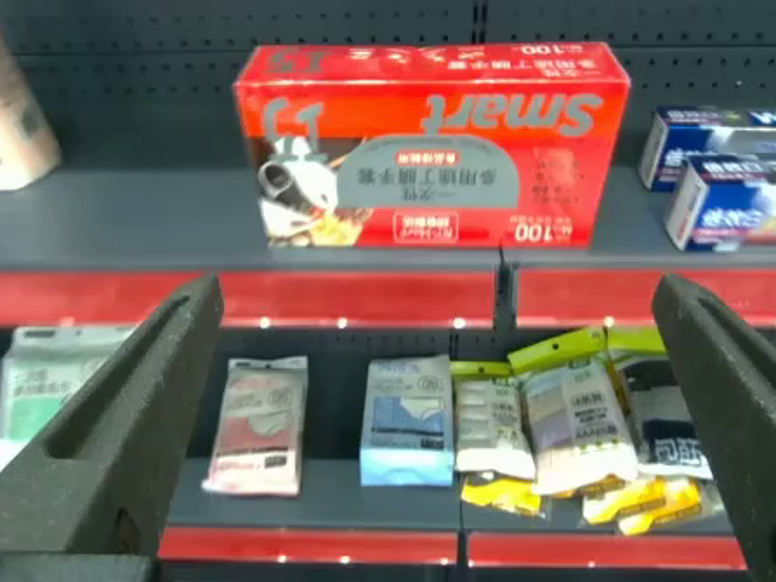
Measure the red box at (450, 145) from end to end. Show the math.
Actual size ≈ 23.1 cm
Endpoints: (249, 145), (613, 145)
Apparent size = 613 - 249 = 364 px
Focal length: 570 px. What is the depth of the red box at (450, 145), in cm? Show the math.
Distance from the camera = focal length · actual size / apparent size = 570 · 23.1 / 364 = 36.2 cm
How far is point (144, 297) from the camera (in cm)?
40.9
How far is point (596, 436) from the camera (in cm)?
69.6
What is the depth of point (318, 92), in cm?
33.9
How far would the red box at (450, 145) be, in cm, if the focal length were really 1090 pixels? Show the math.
Distance from the camera = focal length · actual size / apparent size = 1090 · 23.1 / 364 = 69.2 cm
